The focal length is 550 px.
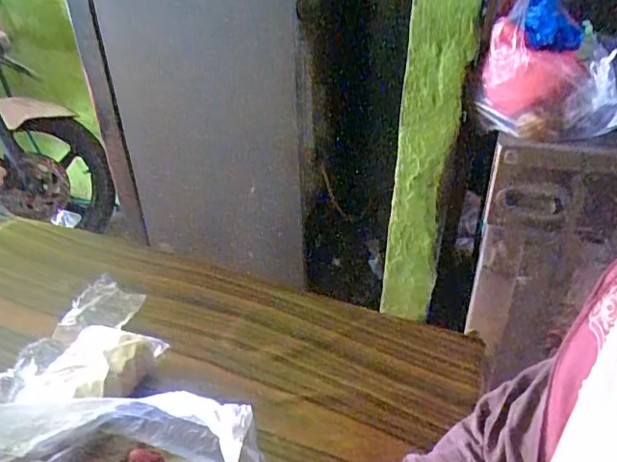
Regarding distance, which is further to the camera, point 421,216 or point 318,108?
point 421,216

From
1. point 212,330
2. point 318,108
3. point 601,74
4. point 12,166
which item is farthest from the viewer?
point 12,166

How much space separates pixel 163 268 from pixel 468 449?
0.407m

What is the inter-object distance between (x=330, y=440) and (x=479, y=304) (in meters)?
0.749

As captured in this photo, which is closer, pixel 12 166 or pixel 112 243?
pixel 112 243

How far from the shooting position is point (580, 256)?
3.428 ft

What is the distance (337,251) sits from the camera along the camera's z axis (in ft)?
5.534

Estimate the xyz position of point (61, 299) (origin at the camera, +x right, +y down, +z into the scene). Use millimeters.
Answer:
(-280, 78, 603)

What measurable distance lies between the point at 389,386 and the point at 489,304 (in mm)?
671

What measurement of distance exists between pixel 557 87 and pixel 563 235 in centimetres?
26.9

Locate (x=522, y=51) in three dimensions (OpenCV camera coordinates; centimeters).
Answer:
(35.4, -29.6, 94.8)

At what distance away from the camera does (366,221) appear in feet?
5.353

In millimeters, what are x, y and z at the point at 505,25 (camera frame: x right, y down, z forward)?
(324, -336, 942)

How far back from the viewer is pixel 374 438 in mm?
474

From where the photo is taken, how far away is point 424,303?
139.1 cm

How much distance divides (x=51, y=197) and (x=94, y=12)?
1.069 metres

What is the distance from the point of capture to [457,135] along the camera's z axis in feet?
3.660

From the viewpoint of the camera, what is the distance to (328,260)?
169.3 centimetres

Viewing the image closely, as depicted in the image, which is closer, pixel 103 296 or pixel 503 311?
pixel 103 296

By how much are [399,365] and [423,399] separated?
45 mm

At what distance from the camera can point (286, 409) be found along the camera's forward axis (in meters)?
0.485

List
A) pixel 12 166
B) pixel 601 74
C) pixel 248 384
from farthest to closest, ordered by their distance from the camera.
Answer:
pixel 12 166, pixel 601 74, pixel 248 384

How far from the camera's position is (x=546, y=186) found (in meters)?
1.029
